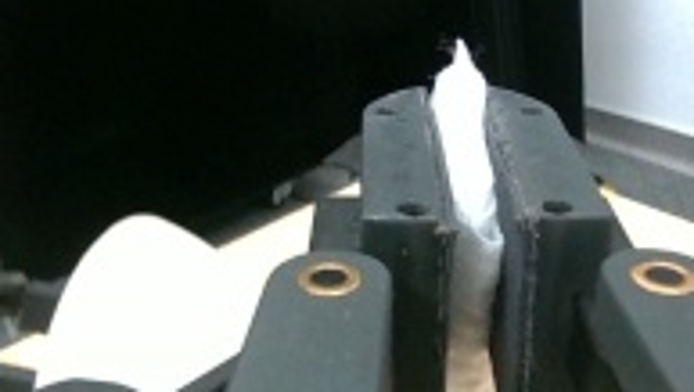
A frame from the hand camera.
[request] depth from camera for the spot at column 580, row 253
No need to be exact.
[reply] 3 in.
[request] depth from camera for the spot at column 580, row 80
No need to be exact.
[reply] 62 in.
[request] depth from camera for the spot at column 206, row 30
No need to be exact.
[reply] 55 in.
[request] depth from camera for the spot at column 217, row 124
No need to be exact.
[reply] 57 in.
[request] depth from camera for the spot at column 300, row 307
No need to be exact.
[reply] 3 in.
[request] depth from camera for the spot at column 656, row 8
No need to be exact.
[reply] 65 in.
